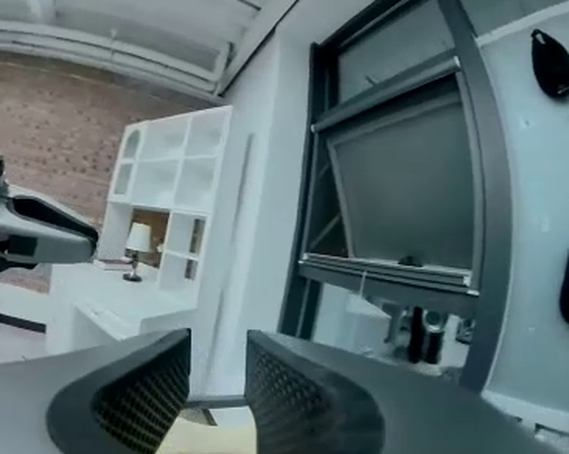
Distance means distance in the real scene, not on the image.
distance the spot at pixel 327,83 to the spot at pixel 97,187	1.96 m.
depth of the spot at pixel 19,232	0.11 m.
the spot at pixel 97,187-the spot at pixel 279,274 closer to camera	The spot at pixel 279,274.
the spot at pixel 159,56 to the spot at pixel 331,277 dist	2.03 m.
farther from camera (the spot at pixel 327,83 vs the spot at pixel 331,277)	The spot at pixel 327,83.
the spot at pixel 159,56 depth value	1.44 m.
